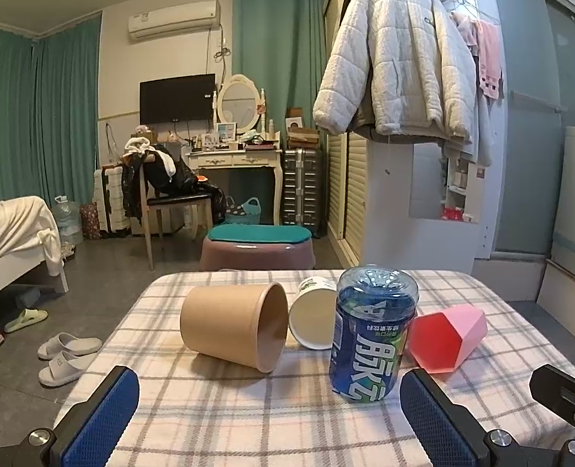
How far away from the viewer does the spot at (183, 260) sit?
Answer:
2.07 m
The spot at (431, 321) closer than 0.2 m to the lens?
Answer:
No
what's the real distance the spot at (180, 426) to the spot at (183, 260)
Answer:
1.95 m
